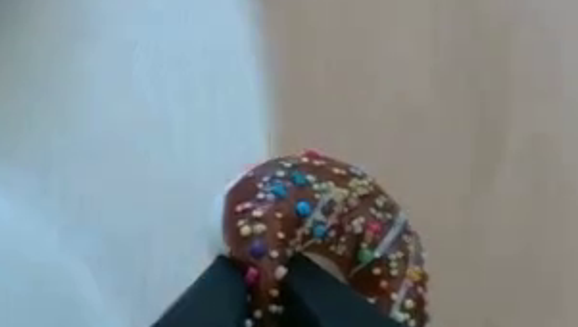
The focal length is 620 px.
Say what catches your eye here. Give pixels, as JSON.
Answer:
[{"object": "chocolate sprinkled donut", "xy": [329, 266]}]

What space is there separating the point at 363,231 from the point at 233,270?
25 millimetres

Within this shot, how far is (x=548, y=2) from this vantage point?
0.639 feet

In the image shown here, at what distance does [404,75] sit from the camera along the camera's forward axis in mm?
184

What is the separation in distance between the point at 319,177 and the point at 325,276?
0.78 inches

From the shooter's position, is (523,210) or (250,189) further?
(523,210)

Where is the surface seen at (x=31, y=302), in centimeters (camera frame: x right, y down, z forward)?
(-6.4, 3.5, 14.7)

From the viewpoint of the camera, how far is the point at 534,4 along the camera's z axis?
7.63 inches

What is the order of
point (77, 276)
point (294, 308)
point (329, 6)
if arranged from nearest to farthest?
1. point (294, 308)
2. point (77, 276)
3. point (329, 6)

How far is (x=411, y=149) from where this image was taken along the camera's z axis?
18.2 centimetres

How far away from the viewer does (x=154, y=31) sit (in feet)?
0.554

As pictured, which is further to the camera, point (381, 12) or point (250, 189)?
point (381, 12)

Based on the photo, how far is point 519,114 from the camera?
0.622ft

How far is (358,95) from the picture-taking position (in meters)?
0.181

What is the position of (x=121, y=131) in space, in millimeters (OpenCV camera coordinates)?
(-45, -9, 165)

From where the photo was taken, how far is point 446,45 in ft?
0.614

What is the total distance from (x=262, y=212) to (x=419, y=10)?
10.7 centimetres

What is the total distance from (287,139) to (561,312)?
0.301ft
